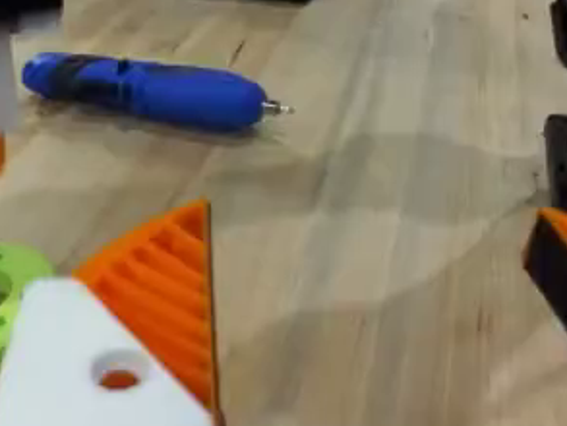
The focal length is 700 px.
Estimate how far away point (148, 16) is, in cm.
76.4
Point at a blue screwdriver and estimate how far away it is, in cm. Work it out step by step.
Position in the image: (179, 95)
Edges: (152, 119), (160, 65)
Size in the image = √((160 − 152)² + (119 − 65)²) = 55 px
Physical size ≈ 4.3 cm
Depth = focal length × physical size / size in the image = 700 × 4.3 / 55 = 54.7 cm
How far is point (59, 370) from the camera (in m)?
0.13
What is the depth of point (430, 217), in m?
0.47
